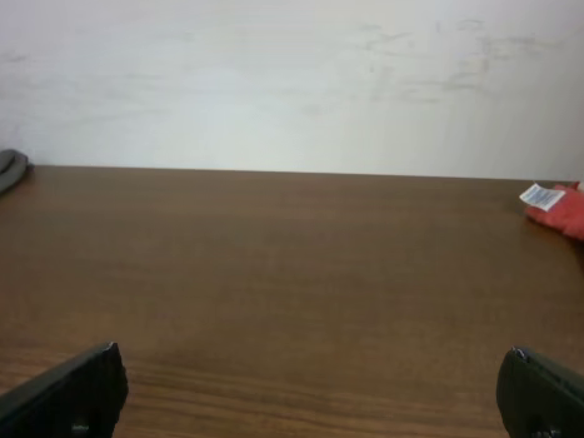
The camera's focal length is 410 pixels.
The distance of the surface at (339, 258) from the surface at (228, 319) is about 5 inches.
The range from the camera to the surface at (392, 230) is 19 inches.
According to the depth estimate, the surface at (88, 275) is 17 inches from the camera.
